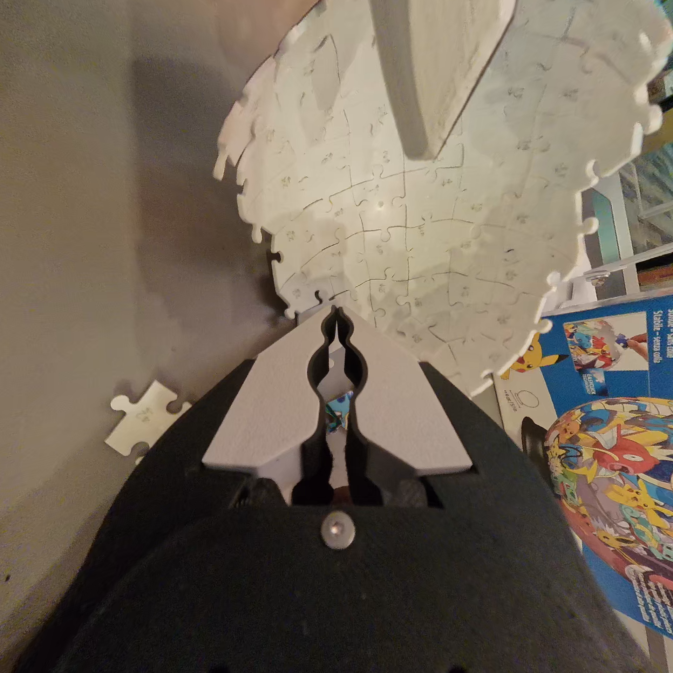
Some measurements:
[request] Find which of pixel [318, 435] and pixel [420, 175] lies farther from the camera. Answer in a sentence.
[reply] Of pixel [318, 435] and pixel [420, 175], the one farther from the camera is pixel [420, 175].
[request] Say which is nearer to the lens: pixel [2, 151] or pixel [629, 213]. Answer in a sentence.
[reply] Comparing pixel [2, 151] and pixel [629, 213], the smaller distance from the camera belongs to pixel [2, 151].
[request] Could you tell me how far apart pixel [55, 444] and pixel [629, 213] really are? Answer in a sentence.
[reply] The segment joining pixel [55, 444] and pixel [629, 213] has a length of 416.6cm.
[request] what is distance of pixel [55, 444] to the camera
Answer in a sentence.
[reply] The distance between the lens and pixel [55, 444] is 9.7cm.
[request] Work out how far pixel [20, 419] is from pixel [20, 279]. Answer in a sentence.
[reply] In the real scene, pixel [20, 419] and pixel [20, 279] are separated by 4.8cm, point to point.
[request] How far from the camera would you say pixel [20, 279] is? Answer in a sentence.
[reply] Along the camera's viewing axis, pixel [20, 279] is 9.8cm out.
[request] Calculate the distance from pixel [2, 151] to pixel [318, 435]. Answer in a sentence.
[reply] In the real scene, pixel [2, 151] and pixel [318, 435] are separated by 14.8cm, point to point.
